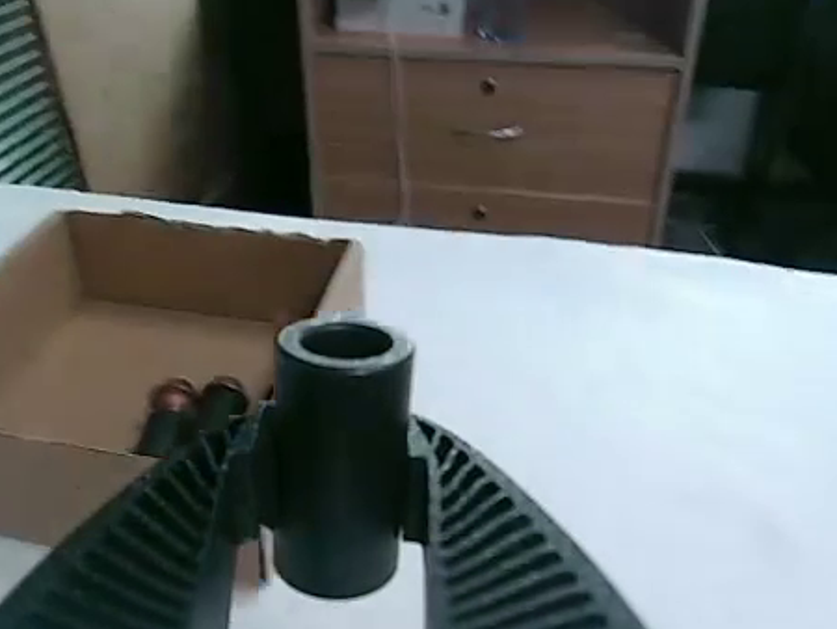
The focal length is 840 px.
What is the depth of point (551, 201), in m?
1.711
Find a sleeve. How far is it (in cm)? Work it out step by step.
Position in the image: (345, 499)
Edges: (333, 598), (338, 317)
Size in pixels = √((338 − 333)² + (598 − 317)²) = 281 px
Actual size ≈ 4.5 cm
Depth = focal length × actual size / size in pixels = 840 × 4.5 / 281 = 13.5 cm
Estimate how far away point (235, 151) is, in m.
2.204
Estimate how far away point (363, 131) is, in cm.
171.8
